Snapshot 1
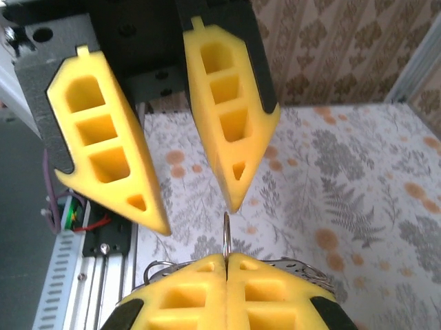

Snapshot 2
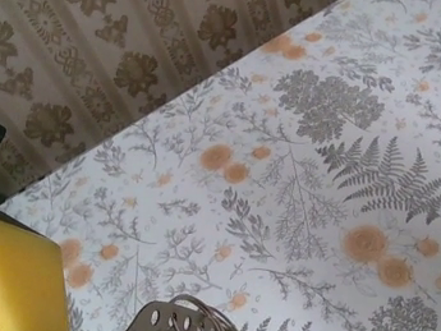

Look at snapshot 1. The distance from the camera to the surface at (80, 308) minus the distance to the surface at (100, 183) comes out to 29.1 centimetres.
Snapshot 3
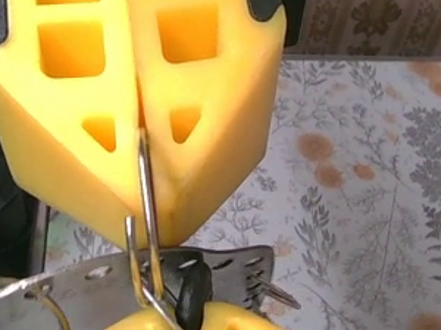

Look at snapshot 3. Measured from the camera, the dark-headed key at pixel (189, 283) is 9.2 centimetres away.
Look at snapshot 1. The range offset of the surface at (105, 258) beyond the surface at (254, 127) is 33.0 centimetres.
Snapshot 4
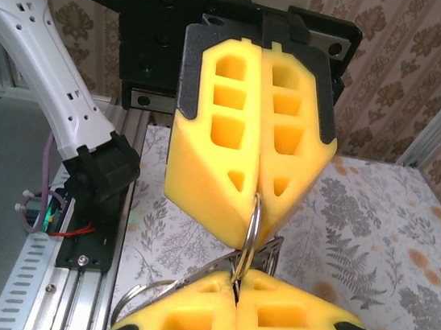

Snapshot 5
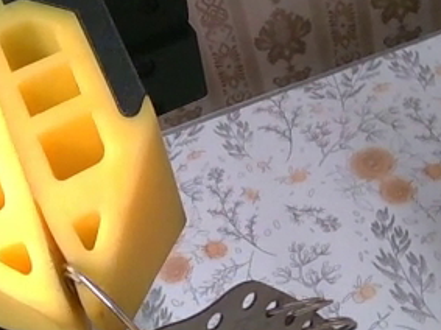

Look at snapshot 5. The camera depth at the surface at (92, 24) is 11.4 centimetres.
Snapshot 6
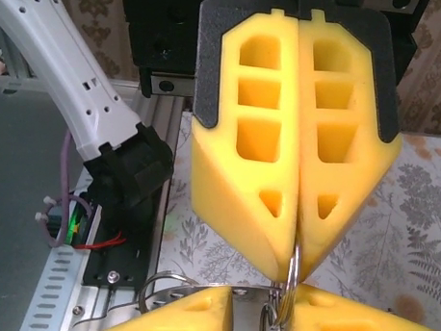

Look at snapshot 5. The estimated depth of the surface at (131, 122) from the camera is 10.6 centimetres.
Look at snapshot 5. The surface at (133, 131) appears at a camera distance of 10.5 centimetres.
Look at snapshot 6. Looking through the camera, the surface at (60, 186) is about 55.2 centimetres away.
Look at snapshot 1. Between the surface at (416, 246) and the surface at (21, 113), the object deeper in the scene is the surface at (416, 246).
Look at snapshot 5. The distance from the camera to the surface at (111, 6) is 15.4 centimetres.
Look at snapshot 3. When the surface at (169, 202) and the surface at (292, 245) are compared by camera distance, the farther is the surface at (292, 245).
